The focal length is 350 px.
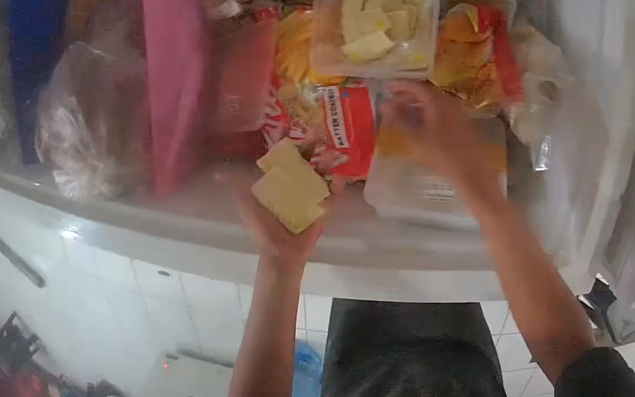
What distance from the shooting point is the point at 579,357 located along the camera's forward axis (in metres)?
0.257

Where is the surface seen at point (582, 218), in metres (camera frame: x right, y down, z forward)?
(0.370, 0.041, 0.398)

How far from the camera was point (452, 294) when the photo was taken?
0.452 metres

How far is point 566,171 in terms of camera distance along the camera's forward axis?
420 millimetres

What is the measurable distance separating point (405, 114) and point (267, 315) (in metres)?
0.273

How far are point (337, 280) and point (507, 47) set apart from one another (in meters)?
0.416

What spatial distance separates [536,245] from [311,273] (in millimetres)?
309

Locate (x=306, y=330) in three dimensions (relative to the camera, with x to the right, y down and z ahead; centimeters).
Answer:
(-7.0, 61.2, 156.0)

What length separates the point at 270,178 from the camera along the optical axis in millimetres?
411

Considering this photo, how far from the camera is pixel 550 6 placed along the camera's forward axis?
415 mm

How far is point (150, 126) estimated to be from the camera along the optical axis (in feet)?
1.619

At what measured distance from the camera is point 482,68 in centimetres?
43.7

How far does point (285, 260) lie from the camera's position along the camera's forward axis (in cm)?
39.9

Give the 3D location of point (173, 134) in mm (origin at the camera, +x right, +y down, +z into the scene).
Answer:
(-242, -97, 542)

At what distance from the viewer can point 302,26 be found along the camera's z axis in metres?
0.505
